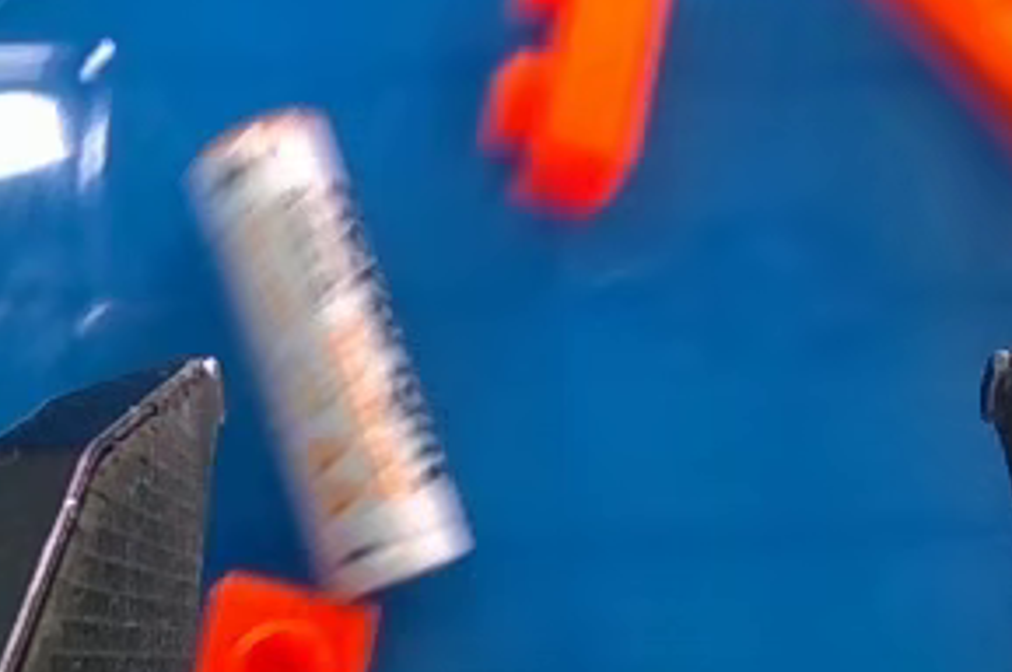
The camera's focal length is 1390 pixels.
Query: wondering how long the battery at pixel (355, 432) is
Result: Approximately 4.5 centimetres.
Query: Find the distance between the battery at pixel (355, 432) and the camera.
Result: Estimated at 12.7 centimetres.
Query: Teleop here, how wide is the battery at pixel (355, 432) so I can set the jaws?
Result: That'd be about 1.3 centimetres.
